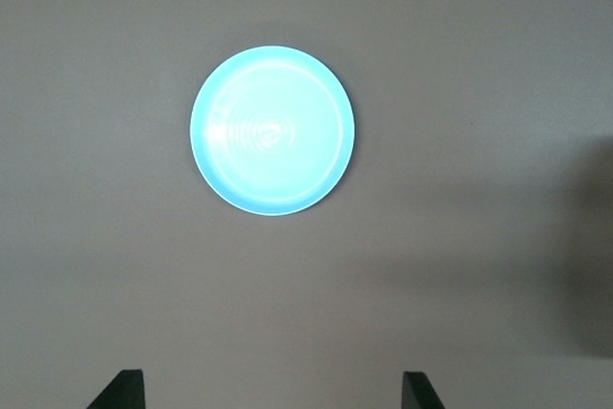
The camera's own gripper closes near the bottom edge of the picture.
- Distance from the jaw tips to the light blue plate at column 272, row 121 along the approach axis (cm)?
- 35.0 centimetres.
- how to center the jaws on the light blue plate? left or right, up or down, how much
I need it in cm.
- 2.2 centimetres left; 15.7 centimetres up.
